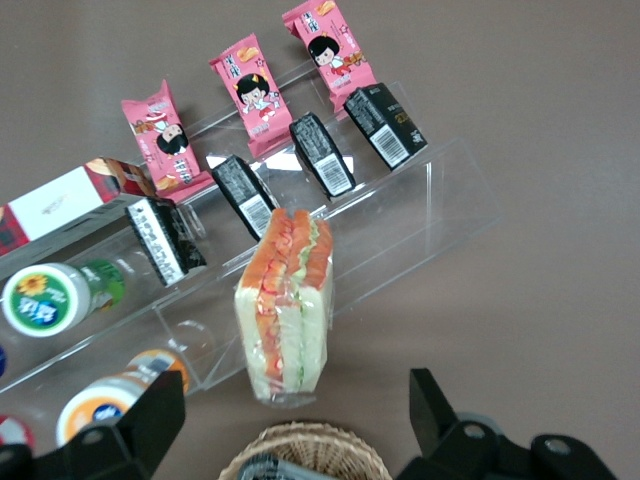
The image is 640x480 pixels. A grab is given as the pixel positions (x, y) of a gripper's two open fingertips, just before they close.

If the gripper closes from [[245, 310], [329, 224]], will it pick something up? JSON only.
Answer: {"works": false, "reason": "slips"}

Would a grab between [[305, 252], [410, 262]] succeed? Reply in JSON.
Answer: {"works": false, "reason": "slips"}

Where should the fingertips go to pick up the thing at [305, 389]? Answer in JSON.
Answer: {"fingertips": [[222, 299], [344, 318]]}

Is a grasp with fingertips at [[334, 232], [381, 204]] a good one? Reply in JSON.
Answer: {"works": false, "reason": "misses"}

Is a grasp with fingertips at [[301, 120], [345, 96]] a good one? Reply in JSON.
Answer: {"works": false, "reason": "finger_hits_object"}

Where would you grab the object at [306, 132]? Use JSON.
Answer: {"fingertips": [[299, 179], [345, 149]]}

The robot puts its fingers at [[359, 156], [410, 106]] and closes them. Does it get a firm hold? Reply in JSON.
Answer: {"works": true}

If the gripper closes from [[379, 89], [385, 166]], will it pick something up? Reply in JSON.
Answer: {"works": false, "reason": "too_narrow"}

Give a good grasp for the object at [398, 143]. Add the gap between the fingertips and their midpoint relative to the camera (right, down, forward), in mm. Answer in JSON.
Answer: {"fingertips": [[356, 154], [415, 109]], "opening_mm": 70, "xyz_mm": [57, -101, 356]}

